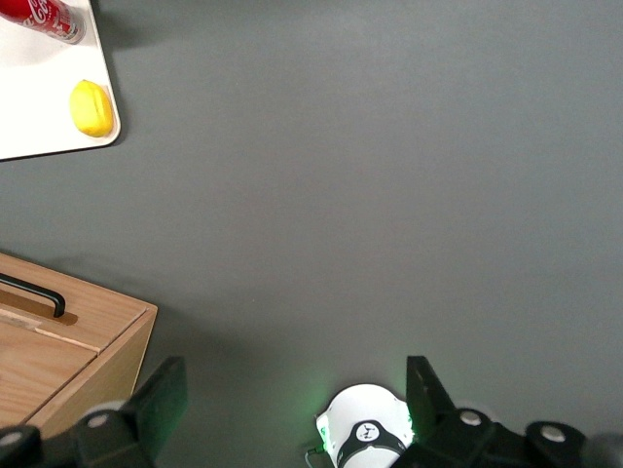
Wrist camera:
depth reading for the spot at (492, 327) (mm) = 716
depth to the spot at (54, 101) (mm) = 590
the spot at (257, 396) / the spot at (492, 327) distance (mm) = 474
